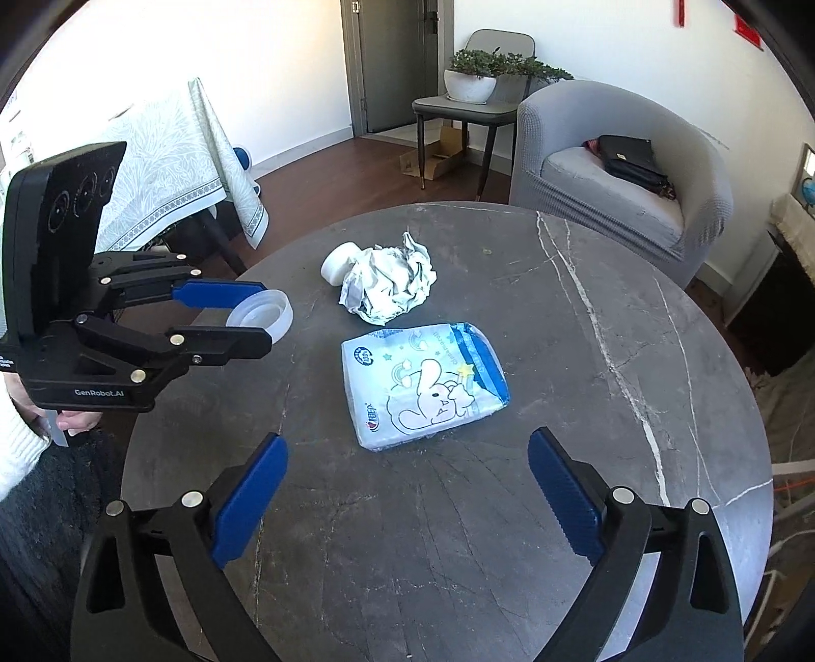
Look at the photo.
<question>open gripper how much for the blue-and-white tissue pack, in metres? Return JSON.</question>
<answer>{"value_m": 0.076}</answer>
